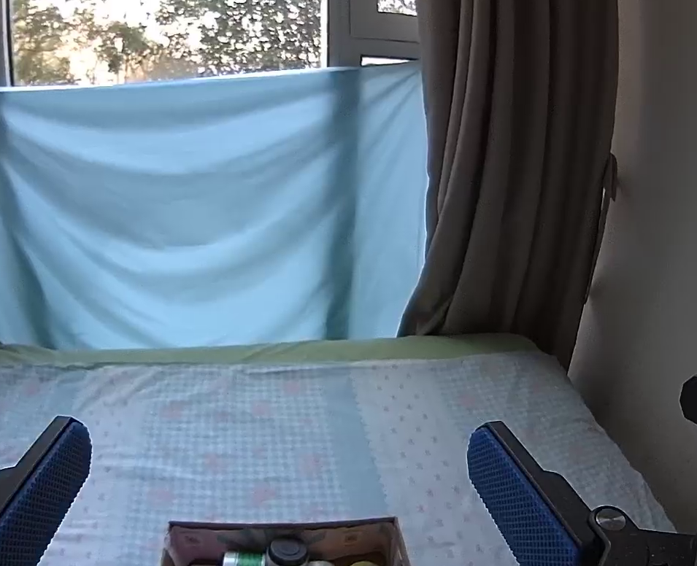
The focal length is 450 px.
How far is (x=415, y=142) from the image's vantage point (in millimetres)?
1118

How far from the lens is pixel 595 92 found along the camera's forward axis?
0.899 m

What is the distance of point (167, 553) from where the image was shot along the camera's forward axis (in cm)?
46.8

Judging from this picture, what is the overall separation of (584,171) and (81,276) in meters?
1.352

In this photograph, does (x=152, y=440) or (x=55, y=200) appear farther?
(x=55, y=200)

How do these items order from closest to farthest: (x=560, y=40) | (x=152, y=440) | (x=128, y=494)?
(x=128, y=494)
(x=152, y=440)
(x=560, y=40)

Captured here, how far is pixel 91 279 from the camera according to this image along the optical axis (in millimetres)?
1096

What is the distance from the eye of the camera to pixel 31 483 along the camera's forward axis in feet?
0.245

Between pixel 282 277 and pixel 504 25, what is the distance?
0.838 metres

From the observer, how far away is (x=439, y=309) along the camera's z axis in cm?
113.0

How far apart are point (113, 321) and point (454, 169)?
992mm

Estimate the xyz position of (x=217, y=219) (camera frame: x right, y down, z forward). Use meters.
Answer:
(-0.327, -0.164, 1.096)

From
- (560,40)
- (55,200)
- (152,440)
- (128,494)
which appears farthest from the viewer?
(55,200)

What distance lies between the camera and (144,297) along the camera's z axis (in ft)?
3.744

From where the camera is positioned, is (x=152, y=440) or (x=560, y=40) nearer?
(x=152, y=440)

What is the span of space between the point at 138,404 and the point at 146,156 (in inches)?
23.50

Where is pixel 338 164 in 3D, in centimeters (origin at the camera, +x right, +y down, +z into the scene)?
(-2.1, -29.8, 110.6)

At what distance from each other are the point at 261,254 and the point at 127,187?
0.392 m

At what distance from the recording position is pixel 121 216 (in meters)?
1.041

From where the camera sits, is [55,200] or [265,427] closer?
[265,427]

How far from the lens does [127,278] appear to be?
1.111 metres

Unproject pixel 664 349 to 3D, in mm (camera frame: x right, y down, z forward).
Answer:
(740, 142, 845)

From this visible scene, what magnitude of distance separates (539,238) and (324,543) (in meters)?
0.882
